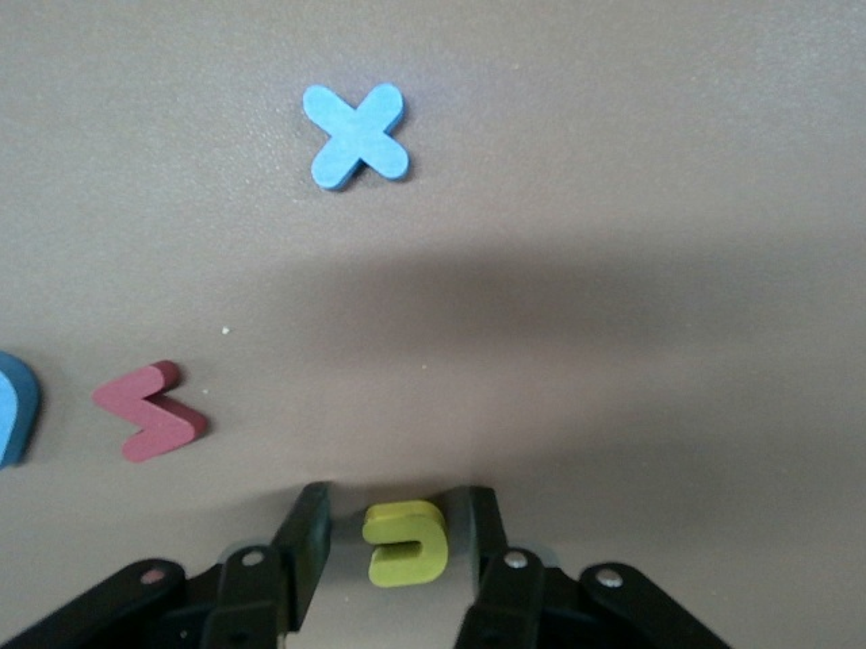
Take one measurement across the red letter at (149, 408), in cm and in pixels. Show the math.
True size ≈ 2.5 cm
Edges: (130, 372), (172, 449)
Size in the image = √((172 - 130)² + (449 - 372)²) = 88 px
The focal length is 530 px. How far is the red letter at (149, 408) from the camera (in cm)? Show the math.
Distance from the camera = focal length × true size / size in the image = 530 × 2.5 / 88 = 15.1 cm
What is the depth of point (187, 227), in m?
0.142
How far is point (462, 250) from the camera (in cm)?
14.3
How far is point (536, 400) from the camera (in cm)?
15.2
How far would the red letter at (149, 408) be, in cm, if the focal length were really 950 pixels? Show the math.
Distance from the camera = focal length × true size / size in the image = 950 × 2.5 / 88 = 27.0 cm
